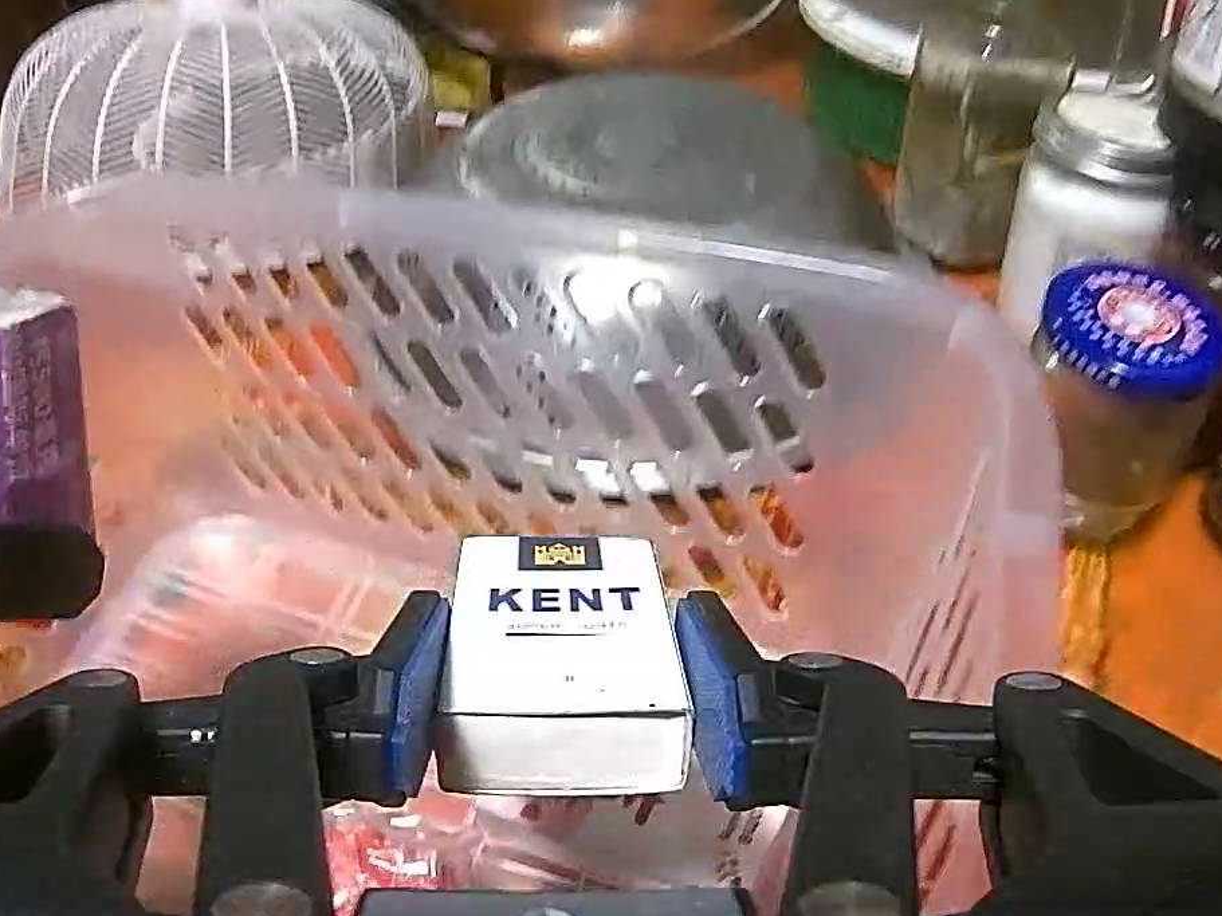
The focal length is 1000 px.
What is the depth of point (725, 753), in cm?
9.9
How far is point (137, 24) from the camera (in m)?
0.41
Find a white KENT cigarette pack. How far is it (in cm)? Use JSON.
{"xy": [565, 644], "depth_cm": 12.3}
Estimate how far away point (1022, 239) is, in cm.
37.0
